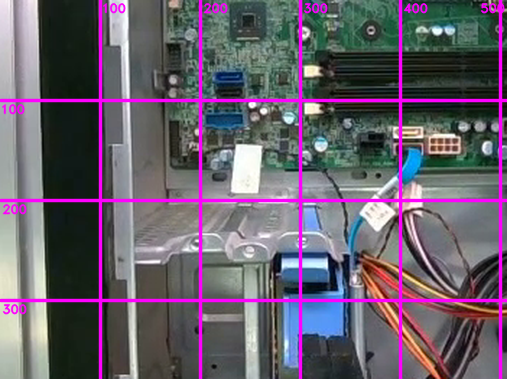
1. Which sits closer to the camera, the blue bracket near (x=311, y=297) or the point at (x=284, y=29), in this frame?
the blue bracket near (x=311, y=297)
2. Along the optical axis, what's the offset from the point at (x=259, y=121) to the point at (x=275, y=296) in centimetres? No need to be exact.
roughly -13 centimetres
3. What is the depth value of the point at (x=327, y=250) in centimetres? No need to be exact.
roughly 20 centimetres
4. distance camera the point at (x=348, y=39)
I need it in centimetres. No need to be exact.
roughly 32 centimetres
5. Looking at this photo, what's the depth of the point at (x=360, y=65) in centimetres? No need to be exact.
roughly 32 centimetres
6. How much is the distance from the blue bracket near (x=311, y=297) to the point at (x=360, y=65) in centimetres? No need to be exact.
roughly 17 centimetres
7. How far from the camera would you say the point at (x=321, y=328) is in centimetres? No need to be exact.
roughly 20 centimetres
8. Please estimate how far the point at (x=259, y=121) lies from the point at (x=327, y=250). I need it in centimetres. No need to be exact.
roughly 15 centimetres
